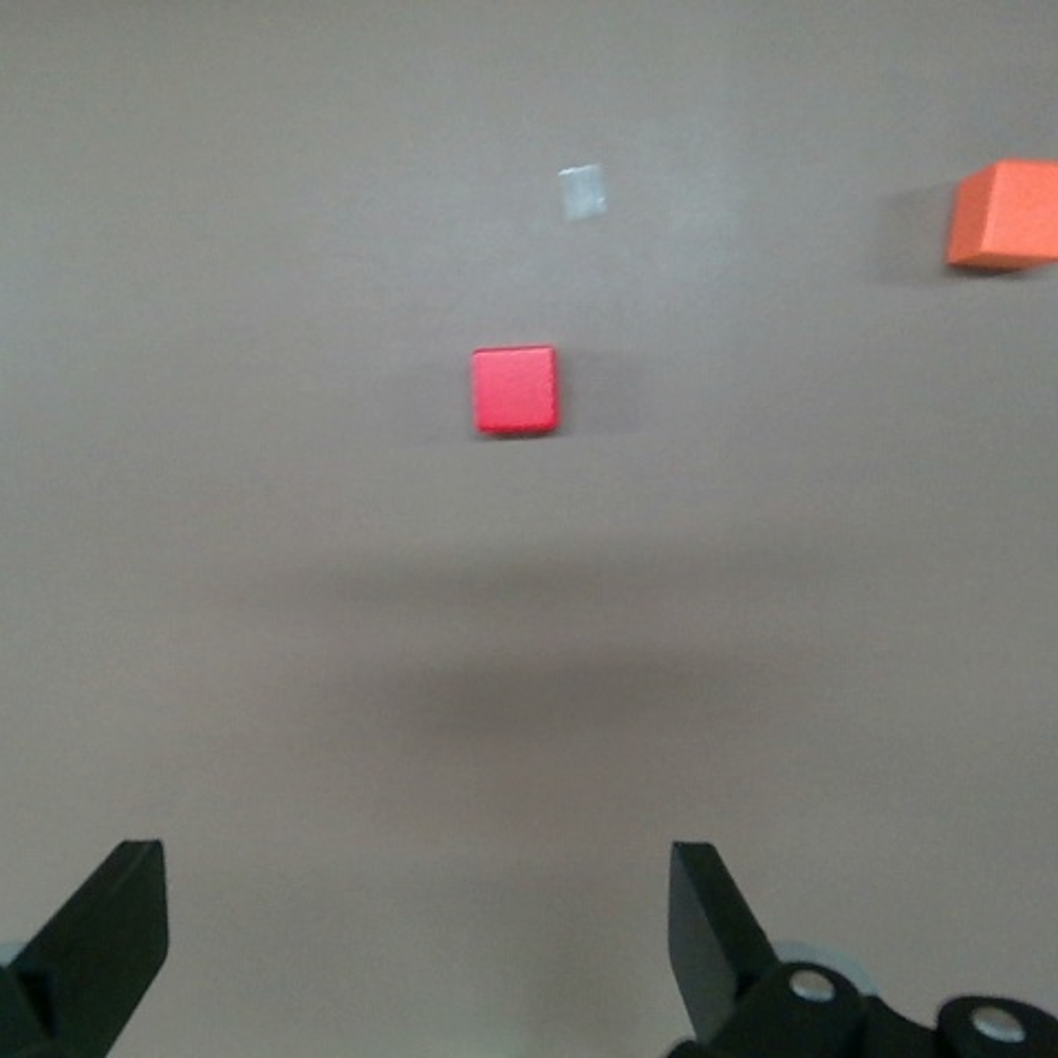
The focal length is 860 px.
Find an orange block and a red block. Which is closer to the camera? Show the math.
Orange block: pixel (1019, 219), depth ≈ 45.7 cm
Red block: pixel (514, 380), depth ≈ 50.5 cm
Compare the depths: 45.7 < 50.5
Answer: orange block
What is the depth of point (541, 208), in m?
0.53
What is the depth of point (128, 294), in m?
0.56
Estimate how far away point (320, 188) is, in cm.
53.8
